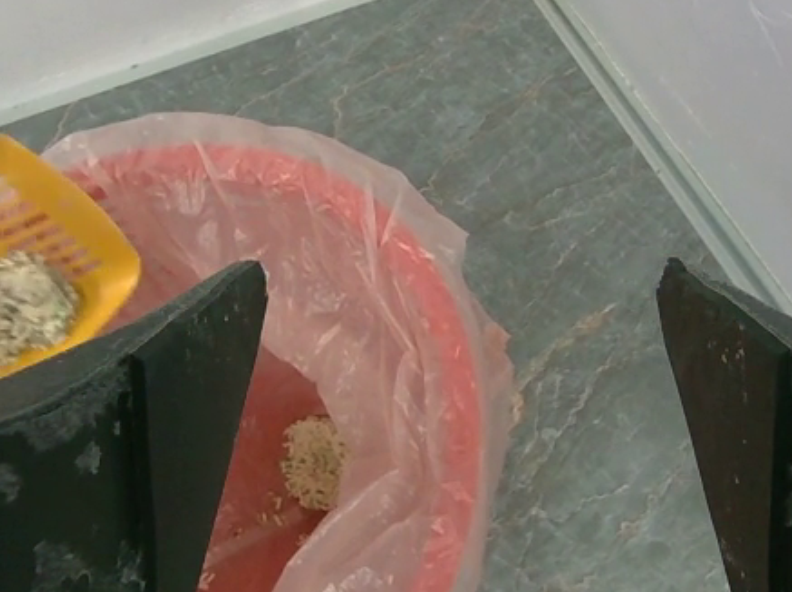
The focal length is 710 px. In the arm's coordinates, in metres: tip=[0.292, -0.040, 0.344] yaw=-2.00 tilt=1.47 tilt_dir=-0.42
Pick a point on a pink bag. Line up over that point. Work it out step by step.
Pink bag: pixel (424, 464)
Spot straight below the gripper: (480, 428)
Gap right in the picture ≈ -0.020 m
Gap up in the picture ≈ -0.010 m
Picture right, in the arm's axes = (cos(yaw), sin(yaw)) = (cos(-2.00), sin(-2.00)) = (-0.416, -0.909)
Picture up, in the arm's axes = (-sin(yaw), cos(yaw)) = (0.909, -0.416)
Move = gap right × picture right + gap up × picture up = -0.020 × (-0.416, -0.909) + (-0.010) × (0.909, -0.416) = (-0.001, 0.022) m
Target = tip + move = (0.292, -0.040) + (-0.001, 0.022) = (0.291, -0.018) m
Distance to move = √((-0.001)² + 0.022²) = 0.022 m
Lined up before the move (within 0.02 m)? 0.022 ≥ 0.02, so no
